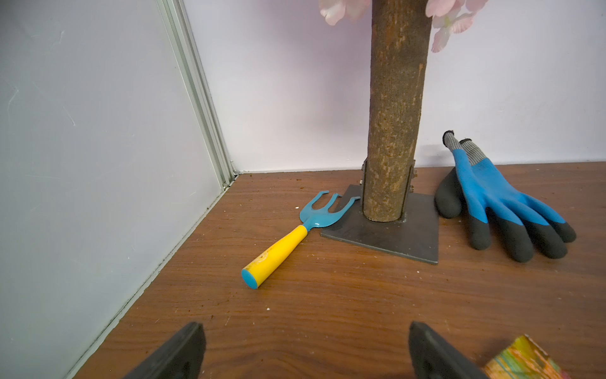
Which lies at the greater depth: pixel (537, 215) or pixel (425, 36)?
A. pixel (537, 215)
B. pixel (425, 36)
A
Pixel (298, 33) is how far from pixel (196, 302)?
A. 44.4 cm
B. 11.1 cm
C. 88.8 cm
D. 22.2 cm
A
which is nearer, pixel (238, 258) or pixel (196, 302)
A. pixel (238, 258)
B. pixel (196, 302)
B
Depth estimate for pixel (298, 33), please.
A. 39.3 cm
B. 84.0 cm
A
